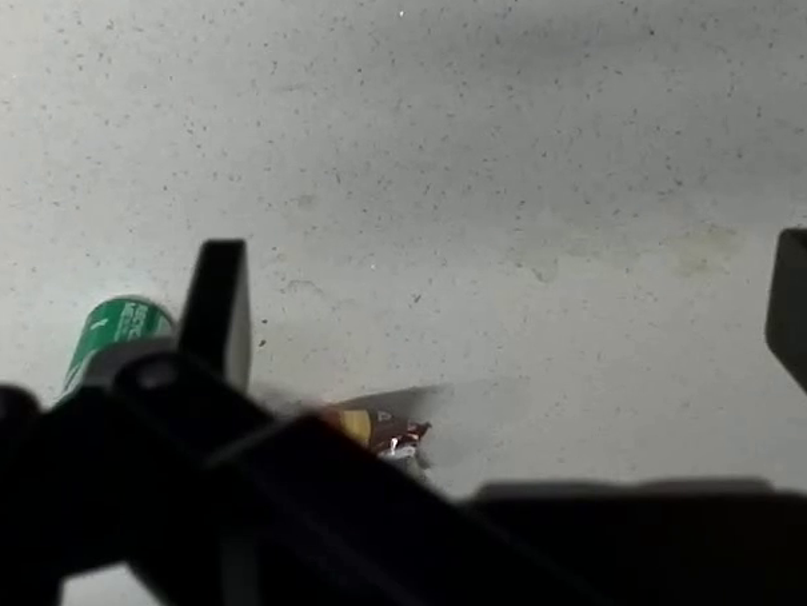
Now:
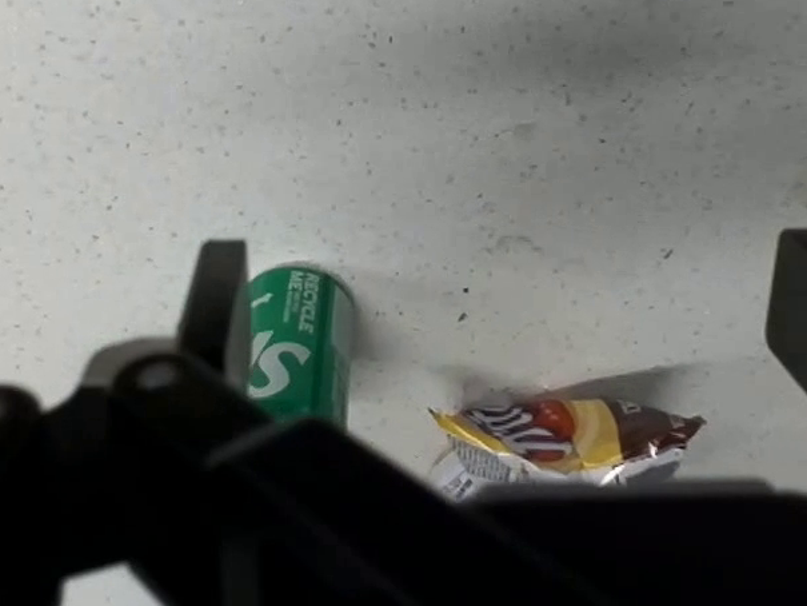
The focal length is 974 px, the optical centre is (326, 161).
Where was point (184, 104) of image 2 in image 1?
[44, 168]
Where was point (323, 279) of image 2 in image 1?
[150, 309]
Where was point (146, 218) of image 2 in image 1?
[10, 255]
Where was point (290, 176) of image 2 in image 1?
[126, 227]
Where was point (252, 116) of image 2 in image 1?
[98, 180]
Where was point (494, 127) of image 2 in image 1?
[283, 197]
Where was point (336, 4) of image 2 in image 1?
[163, 100]
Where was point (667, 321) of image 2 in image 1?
[420, 350]
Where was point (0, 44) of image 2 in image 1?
out of view
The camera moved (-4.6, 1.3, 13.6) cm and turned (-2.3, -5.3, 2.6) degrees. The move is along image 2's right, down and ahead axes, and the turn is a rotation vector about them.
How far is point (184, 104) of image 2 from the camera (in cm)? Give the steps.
Same point in image 1: (44, 168)
Lens distortion: small
With the camera's turn undone = (44, 168) rotated by (2.3, 5.3, -2.6) degrees = (139, 140)
Shift in x = 139 - 184 = -45 px
Pixels from centre = 139 - 326 = -187 px
Depth = (focal length * move right - pixels from centre * move ahead) / shift = (974 * (-4.6) - (-187) * 13.6) / (-45) = (-4480.4 - (-2543.2)) / (-45) = -1937.2 / (-45) = 43.0 cm
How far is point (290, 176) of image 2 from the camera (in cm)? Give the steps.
Same point in image 1: (126, 227)
Lens distortion: small
With the camera's turn undone = (126, 227) rotated by (2.3, 5.3, -2.6) degrees = (221, 194)
Shift in x = 221 - 290 = -69 px
Pixels from centre = 221 - 326 = -105 px
Depth = (focal length * move right - pixels from centre * move ahead) / shift = (974 * (-4.6) - (-105) * 13.6) / (-69) = (-4480.4 - (-1428)) / (-69) = -3052.4 / (-69) = 44.2 cm
